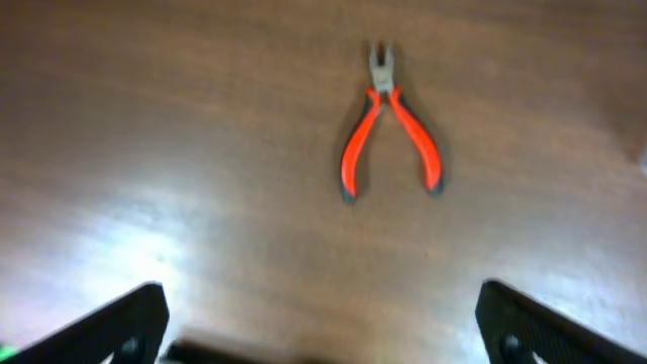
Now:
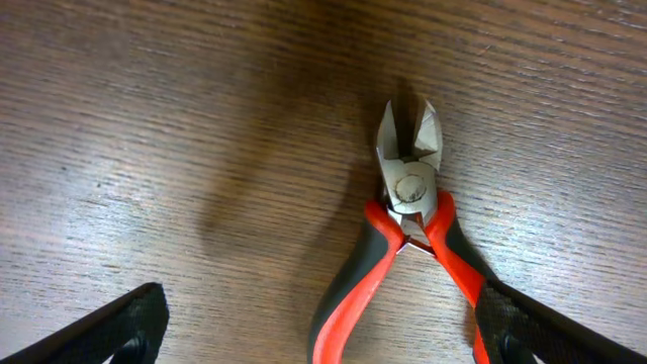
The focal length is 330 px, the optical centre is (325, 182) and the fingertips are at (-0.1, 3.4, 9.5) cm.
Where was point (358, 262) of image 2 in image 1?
[364, 112]
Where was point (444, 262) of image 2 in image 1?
[397, 110]
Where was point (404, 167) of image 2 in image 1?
[380, 66]
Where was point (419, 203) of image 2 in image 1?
[386, 84]
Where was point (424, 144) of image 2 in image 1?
[388, 59]
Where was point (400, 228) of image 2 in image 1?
[381, 96]
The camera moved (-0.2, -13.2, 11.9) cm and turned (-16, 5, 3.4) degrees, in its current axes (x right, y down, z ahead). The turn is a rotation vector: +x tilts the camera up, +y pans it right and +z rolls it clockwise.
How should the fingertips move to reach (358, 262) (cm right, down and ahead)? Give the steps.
Match in image 1: (364, 112)
Lens distortion: small
With the camera's turn undone = (364, 112) rotated by (16, -5, -3.4) degrees = (330, 6)
Shift in y = 6 - 262 = -256 px
Pixels from centre = 6 - 182 = -176 px
Depth = (focal length * move down - pixels from centre * move ahead) / shift = (330 * (-13.2) - (-176) * 11.9) / (-256) = (-4356 - (-2094.4)) / (-256) = -2261.6 / (-256) = 8.8 cm
Right of the camera = (x - centre x) * depth / focal length = (358 - 325) * 8.8 / 330 = 0.9 cm
Down from the camera = (y - centre y) * depth / focal length = (262 - 182) * 8.8 / 330 = 2.1 cm
Offset = (right, down, depth) - fingertips = (0.9, 2.1, 8.8) - (-0.1, 3.4, 9.5) = (1.0, -1.3, -0.7) cm
Between the fingers? maybe
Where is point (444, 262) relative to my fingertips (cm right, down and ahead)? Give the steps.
Match in image 1: (397, 110)
Lens distortion: small
With the camera's turn undone = (397, 110) rotated by (16, -5, -3.4) degrees = (366, 2)
Shift in y = 2 - 262 = -260 px
Pixels from centre = 2 - 182 = -180 px
Depth = (focal length * move down - pixels from centre * move ahead) / shift = (330 * (-13.2) - (-180) * 11.9) / (-260) = (-4356 - (-2142)) / (-260) = -2214 / (-260) = 8.5 cm
Right of the camera = (x - centre x) * depth / focal length = (444 - 325) * 8.5 / 330 = 3.1 cm
Down from the camera = (y - centre y) * depth / focal length = (262 - 182) * 8.5 / 330 = 2.1 cm
Offset = (right, down, depth) - fingertips = (3.1, 2.1, 8.5) - (-0.1, 3.4, 9.5) = (3.2, -1.3, -1.0) cm
Between the fingers? maybe
